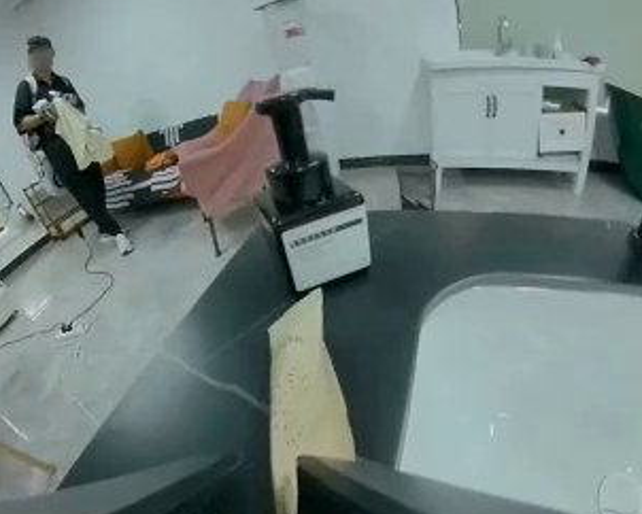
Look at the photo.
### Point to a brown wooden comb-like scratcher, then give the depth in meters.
not in frame

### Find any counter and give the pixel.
(x=207, y=347)

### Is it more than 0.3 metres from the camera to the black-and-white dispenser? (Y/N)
N

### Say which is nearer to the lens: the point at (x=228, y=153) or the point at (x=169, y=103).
the point at (x=228, y=153)

